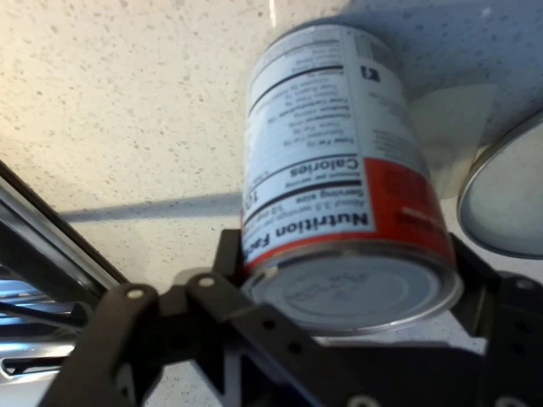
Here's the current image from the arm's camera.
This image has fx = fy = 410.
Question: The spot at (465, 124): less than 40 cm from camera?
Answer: yes

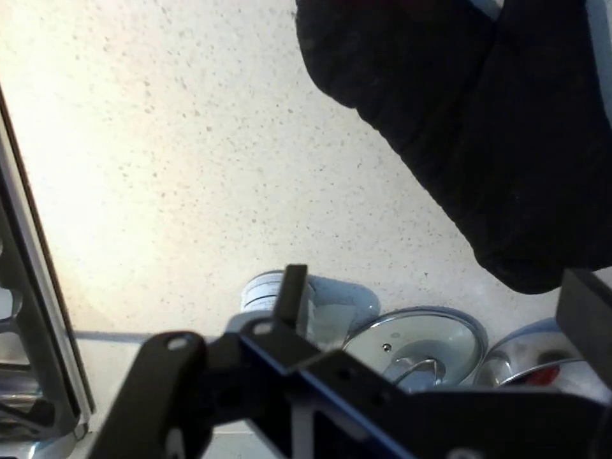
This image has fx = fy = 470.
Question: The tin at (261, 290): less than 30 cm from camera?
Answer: no

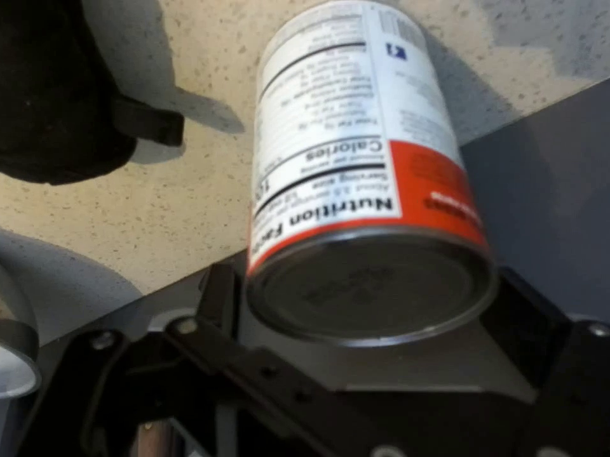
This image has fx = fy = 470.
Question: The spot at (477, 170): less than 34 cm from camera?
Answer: yes

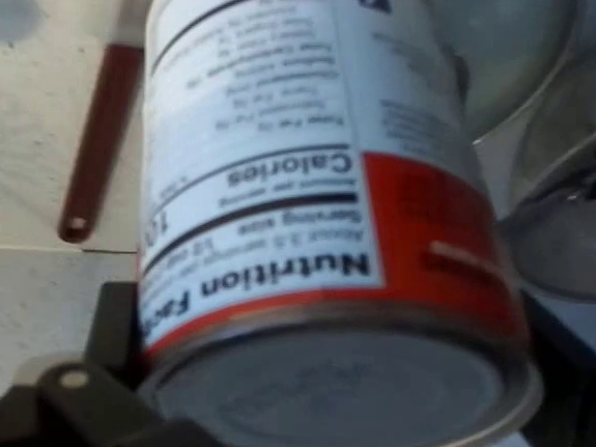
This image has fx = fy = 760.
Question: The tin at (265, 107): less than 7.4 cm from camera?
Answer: no

